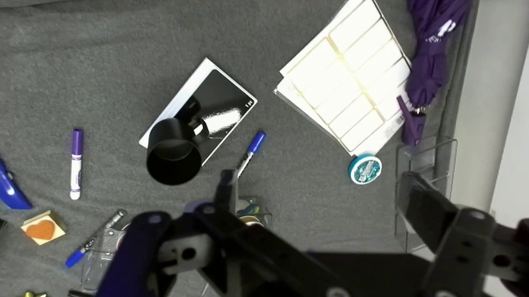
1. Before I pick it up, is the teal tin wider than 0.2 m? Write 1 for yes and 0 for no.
0
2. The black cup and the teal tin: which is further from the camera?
teal tin
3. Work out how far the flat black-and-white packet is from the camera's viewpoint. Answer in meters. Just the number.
0.545
